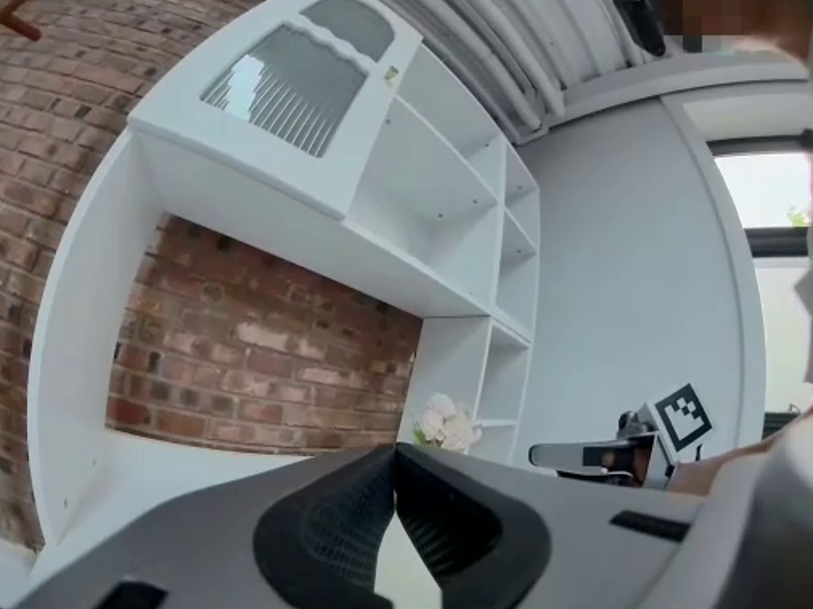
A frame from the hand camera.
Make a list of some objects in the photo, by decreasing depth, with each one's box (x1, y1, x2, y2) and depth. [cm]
white flower: [427, 394, 456, 419]; 47.2 cm
white flower: [418, 408, 445, 442]; 43.4 cm
white flower: [442, 410, 482, 452]; 42.4 cm

